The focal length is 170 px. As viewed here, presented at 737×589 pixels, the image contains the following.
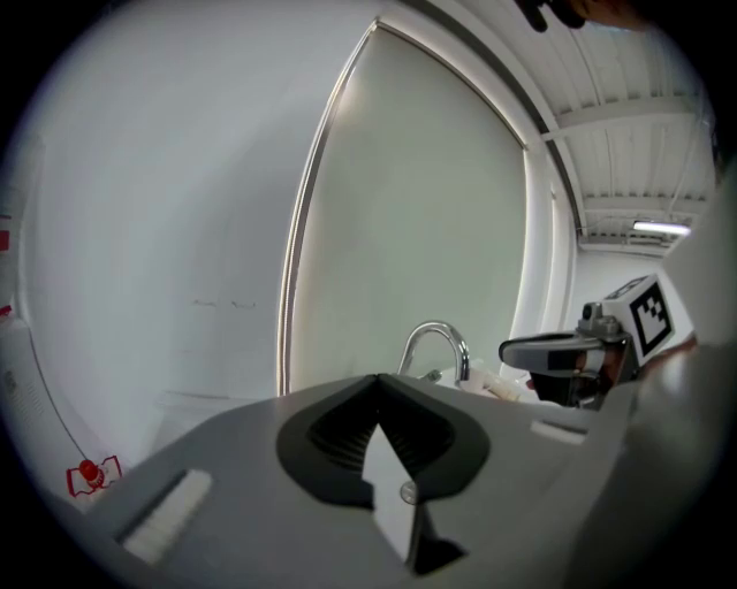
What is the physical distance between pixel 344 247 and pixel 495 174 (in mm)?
1027

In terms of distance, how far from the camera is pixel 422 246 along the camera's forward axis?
0.573 meters

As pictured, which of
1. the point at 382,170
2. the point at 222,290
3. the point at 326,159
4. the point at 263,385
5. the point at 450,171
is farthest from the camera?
the point at 450,171

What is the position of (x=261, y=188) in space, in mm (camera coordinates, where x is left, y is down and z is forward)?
(184, -181, 243)

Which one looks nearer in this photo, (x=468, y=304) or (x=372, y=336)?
(x=372, y=336)

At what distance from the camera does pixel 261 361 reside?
28.1 centimetres

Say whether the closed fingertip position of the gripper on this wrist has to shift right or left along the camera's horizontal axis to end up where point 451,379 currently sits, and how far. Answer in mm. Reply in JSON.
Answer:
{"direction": "right", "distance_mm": 272}

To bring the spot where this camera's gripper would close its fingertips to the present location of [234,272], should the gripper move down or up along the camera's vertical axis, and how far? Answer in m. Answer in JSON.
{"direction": "up", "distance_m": 0.089}

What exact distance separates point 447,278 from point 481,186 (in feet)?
1.794

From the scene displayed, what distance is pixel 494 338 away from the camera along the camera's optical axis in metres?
0.925

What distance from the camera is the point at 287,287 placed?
0.402 meters

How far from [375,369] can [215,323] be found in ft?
1.560

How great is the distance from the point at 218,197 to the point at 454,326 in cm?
85.7

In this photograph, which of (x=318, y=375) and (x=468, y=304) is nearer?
(x=318, y=375)

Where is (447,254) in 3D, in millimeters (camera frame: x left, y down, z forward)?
(-303, -151, 636)

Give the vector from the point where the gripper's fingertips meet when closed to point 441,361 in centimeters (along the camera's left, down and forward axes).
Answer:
(-30.9, 24.9, 59.5)

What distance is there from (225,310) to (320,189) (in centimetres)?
36.4

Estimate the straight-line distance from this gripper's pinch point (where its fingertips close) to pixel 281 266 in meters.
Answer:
0.253

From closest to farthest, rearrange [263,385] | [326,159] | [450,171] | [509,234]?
[263,385], [326,159], [450,171], [509,234]

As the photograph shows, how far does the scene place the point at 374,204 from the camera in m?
0.479

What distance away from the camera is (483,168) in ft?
2.296

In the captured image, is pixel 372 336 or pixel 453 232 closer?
pixel 372 336

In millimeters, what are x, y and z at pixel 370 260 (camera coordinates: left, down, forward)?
(-2, -95, 496)

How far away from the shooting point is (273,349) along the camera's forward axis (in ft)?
0.944

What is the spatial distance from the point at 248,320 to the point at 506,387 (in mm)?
777

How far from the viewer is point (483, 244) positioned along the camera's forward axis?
2.436 ft

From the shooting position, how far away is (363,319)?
0.512 metres
